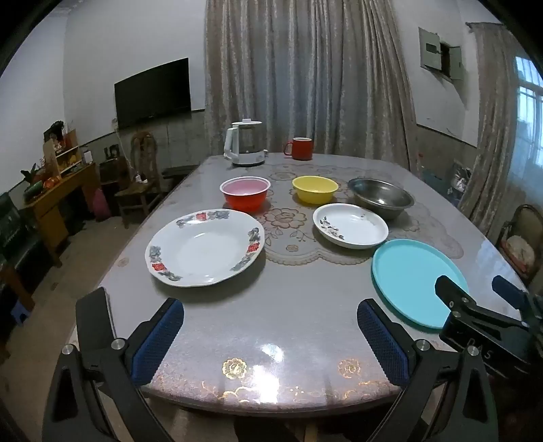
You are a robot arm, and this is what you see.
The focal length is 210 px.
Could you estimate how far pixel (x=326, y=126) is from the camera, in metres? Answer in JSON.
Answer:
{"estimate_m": 1.745}
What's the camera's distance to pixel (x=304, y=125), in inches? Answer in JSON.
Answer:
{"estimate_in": 70.4}
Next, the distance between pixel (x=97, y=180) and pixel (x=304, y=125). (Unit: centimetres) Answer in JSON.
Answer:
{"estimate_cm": 262.8}
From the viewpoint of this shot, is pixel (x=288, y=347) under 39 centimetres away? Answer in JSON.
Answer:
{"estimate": true}
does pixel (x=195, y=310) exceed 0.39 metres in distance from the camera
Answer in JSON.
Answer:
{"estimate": false}
